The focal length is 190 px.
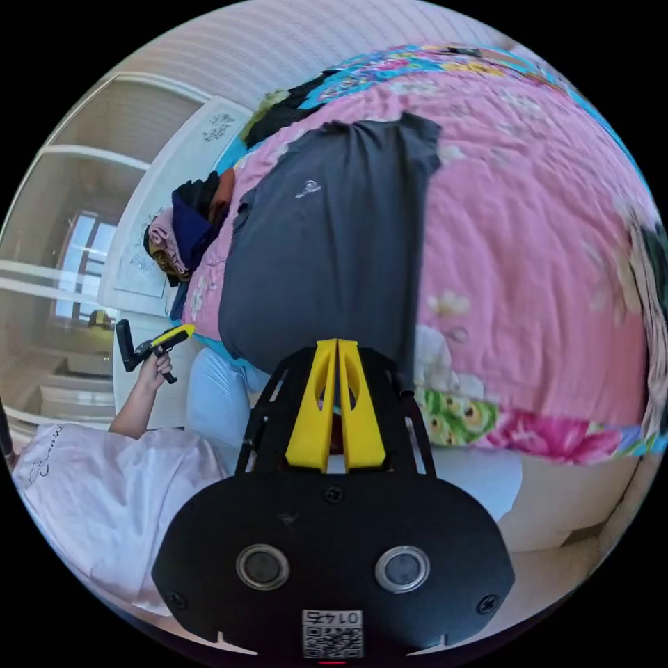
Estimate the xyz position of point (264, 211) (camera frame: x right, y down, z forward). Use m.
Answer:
(-0.154, -0.283, 0.354)

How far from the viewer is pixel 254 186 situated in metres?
0.412

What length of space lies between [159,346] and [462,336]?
0.601 metres

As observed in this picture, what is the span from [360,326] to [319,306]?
0.066 m

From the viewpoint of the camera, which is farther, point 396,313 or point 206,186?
point 206,186

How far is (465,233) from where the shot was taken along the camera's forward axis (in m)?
0.153

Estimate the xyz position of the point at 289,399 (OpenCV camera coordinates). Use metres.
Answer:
(-0.020, 0.024, 0.079)

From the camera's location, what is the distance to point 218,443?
330mm

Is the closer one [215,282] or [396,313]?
[396,313]

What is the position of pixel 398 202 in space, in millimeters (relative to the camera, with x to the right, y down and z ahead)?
(76, -168, 194)

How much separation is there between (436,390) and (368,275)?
0.475 ft

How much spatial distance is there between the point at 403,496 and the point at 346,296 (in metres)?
0.212

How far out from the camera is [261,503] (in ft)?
0.131

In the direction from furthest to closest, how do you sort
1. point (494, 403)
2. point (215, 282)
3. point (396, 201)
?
point (215, 282) → point (396, 201) → point (494, 403)

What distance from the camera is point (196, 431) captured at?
13.51 inches

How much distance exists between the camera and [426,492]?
0.138 feet

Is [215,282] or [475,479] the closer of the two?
[475,479]

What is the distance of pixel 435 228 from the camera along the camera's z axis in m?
0.171

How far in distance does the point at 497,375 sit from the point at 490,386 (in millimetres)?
12

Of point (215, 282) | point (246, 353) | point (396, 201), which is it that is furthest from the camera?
point (215, 282)

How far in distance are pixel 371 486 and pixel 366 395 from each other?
0.040 metres

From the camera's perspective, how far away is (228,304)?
383 millimetres

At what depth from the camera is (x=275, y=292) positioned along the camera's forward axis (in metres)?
0.301
